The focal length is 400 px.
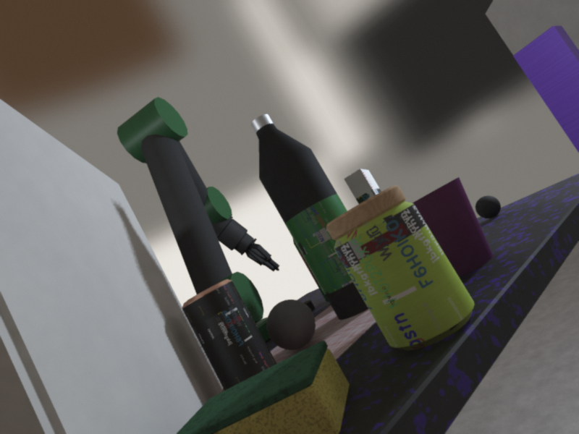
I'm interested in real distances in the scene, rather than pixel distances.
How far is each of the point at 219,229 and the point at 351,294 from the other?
0.61 metres

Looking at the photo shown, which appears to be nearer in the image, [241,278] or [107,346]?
[107,346]

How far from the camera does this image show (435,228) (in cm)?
42.2

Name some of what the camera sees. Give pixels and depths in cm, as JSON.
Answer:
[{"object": "ball", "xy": [291, 324], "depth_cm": 48.9}, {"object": "jar", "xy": [400, 270], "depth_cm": 28.4}, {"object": "bottle", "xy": [307, 211], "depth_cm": 53.6}, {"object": "can", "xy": [228, 334], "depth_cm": 43.7}]

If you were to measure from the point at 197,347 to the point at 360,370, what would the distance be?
27.7 cm

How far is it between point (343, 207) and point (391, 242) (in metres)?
0.27

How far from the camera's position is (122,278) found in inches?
14.89

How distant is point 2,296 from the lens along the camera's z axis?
0.19 m

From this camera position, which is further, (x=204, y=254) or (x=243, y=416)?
(x=204, y=254)

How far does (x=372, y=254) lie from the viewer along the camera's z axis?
11.41 inches

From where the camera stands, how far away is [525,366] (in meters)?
2.02

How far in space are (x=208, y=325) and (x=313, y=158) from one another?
10.59 inches

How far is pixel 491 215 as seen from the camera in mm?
678

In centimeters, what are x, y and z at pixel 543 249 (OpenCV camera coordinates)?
(23.8, 3.0, 37.3)

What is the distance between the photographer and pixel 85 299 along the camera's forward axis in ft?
0.91

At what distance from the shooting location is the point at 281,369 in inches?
11.07

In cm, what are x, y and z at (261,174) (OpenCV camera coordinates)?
(-4.0, -6.0, 56.6)

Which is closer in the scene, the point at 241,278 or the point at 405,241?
the point at 405,241
